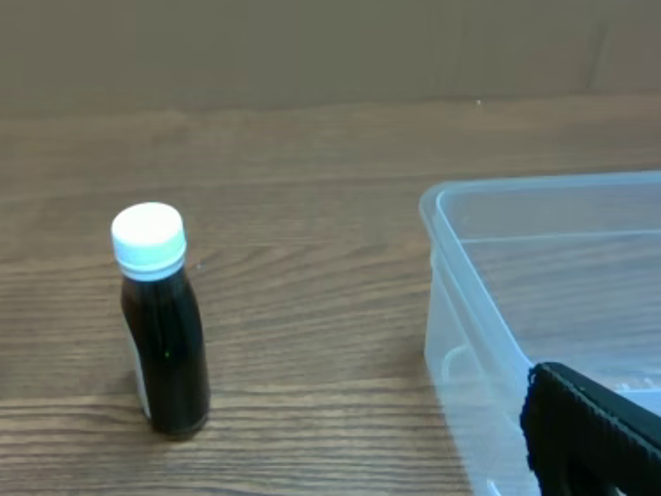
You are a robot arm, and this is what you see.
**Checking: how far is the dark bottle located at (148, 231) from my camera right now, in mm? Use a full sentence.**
The dark bottle located at (148, 231) lies at roughly 231mm from the camera.

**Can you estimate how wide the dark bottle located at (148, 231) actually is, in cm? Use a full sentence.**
The dark bottle located at (148, 231) measures 3.1cm across.

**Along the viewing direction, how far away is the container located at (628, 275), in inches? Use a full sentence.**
Looking through the camera, the container located at (628, 275) is about 12.1in away.

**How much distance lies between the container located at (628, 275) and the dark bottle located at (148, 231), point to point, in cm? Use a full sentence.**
The Euclidean distance from the container located at (628, 275) to the dark bottle located at (148, 231) measures 26.0cm.

